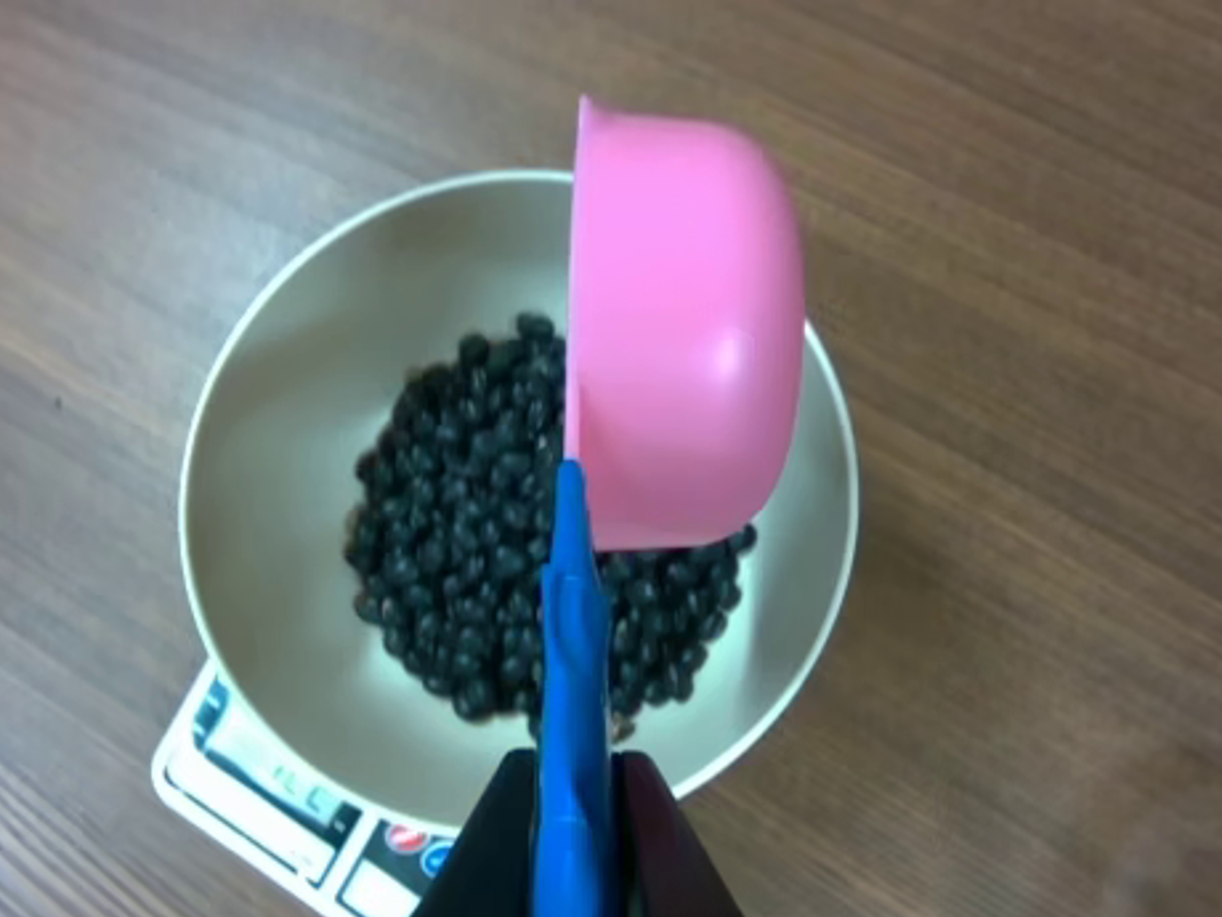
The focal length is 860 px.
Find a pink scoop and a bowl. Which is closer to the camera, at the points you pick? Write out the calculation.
Pink scoop: at (684, 235), depth ~ 12.9 cm
Bowl: at (436, 264), depth ~ 25.1 cm
Depths: 12.9 < 25.1
Closer to the camera: pink scoop
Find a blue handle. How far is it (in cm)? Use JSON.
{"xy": [577, 798], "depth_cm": 7.2}
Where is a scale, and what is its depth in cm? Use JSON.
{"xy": [354, 862], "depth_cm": 27.6}
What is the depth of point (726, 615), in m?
0.254
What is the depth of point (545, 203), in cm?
23.7
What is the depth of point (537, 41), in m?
0.356
